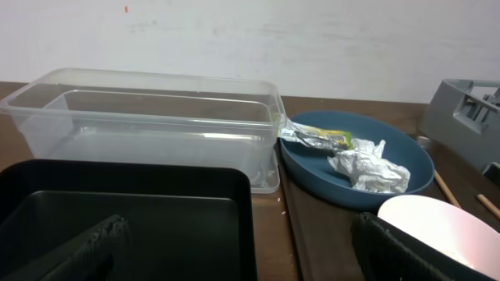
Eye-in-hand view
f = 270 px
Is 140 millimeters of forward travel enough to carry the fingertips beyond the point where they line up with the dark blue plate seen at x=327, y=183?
no

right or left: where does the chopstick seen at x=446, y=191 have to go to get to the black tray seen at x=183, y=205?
left

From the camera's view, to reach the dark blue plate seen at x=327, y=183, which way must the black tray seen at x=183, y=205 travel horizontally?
right

